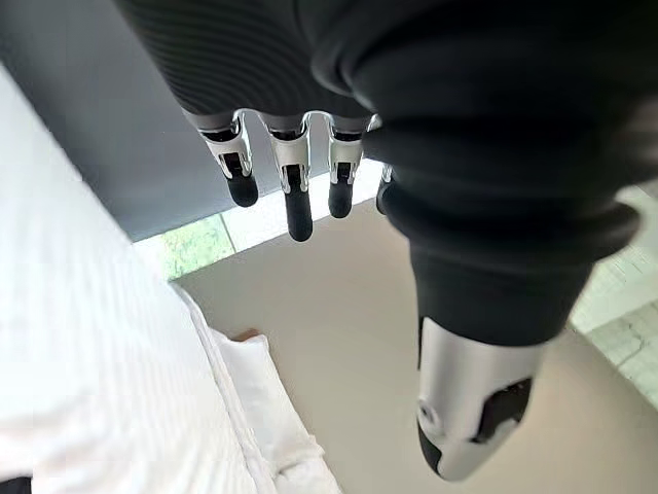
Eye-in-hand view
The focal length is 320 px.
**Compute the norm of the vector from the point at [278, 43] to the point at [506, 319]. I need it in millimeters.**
They're about 71 millimeters apart.

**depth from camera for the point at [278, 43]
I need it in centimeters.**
6.5 centimeters or so.

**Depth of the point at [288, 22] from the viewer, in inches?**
2.3 inches, roughly.

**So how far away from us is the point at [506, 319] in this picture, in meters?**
That's 0.063 meters.

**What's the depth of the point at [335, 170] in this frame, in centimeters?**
Estimated at 16.7 centimeters.

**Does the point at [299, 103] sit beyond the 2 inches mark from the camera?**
yes

